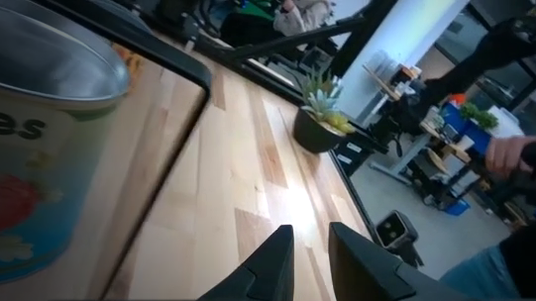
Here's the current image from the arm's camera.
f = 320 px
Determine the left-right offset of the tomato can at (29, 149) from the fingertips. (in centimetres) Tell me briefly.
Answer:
Probably 9.2 cm left.
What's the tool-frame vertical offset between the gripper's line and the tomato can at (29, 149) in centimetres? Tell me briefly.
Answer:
3.0 cm up in the wrist view.
